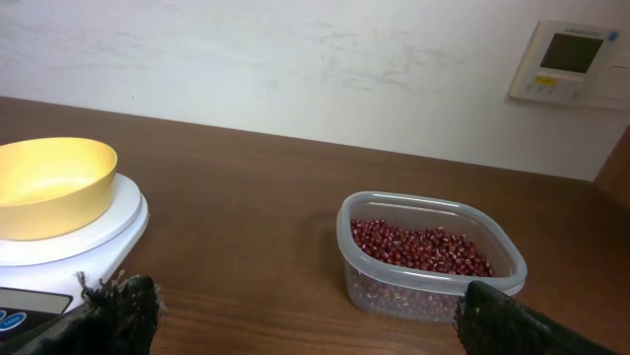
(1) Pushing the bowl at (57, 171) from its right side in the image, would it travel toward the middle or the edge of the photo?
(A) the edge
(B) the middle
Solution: A
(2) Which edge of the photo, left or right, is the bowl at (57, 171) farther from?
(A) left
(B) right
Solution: B
